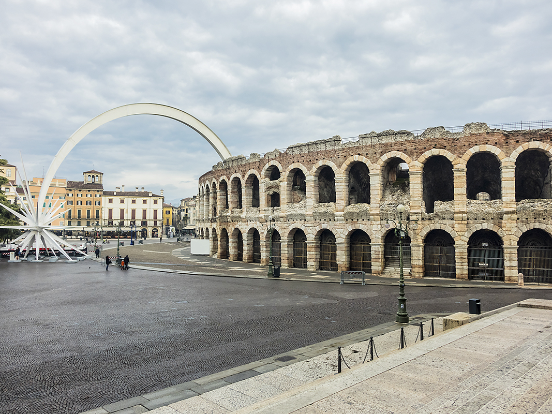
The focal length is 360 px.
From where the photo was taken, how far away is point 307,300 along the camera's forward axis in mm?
19392

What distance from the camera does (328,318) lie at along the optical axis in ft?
49.9

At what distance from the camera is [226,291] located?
22450 millimetres

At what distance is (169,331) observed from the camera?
44.0 ft

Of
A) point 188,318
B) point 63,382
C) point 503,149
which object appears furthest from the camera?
point 503,149

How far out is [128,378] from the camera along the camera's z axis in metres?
9.13

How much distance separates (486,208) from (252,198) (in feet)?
82.3

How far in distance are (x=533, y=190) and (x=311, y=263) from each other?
19821 millimetres

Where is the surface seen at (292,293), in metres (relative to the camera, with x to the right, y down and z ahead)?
(0.98, 5.27, 21.67)

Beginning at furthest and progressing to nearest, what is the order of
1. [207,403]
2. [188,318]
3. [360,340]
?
[188,318] > [360,340] > [207,403]

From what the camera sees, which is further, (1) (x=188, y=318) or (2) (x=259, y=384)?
(1) (x=188, y=318)

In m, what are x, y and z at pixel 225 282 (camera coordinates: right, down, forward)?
(-3.75, 5.62, 26.51)

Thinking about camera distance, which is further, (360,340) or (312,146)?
(312,146)

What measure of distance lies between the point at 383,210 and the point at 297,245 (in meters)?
9.98

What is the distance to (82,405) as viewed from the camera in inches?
303

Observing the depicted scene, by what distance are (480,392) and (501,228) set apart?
23.0 m

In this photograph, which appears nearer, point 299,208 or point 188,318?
point 188,318

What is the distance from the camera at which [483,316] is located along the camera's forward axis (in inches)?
550

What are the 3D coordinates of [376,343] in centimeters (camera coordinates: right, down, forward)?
(325, 441, 1149)

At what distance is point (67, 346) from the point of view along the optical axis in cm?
1160

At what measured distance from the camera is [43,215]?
4283 cm

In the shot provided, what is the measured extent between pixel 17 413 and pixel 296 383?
587 cm

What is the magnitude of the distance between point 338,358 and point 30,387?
7.66m
